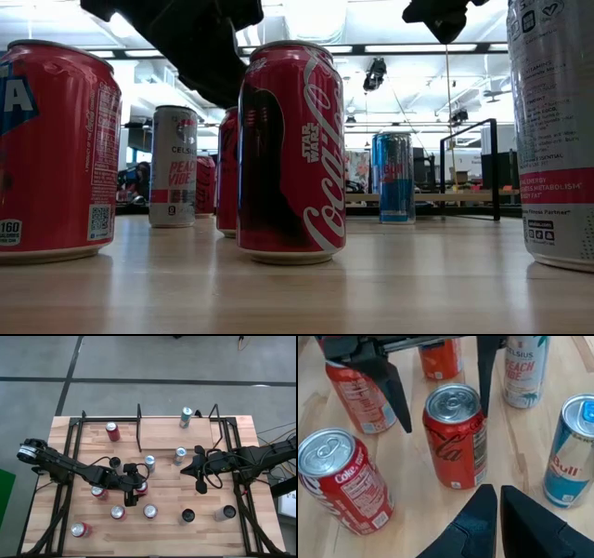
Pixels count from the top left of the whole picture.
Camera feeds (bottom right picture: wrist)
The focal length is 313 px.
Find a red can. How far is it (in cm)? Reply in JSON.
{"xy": [455, 435], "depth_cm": 29.7}
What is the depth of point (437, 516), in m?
0.364
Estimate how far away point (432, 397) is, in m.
0.310
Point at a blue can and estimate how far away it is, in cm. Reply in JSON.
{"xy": [577, 451], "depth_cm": 27.4}
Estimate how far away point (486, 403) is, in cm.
29.1
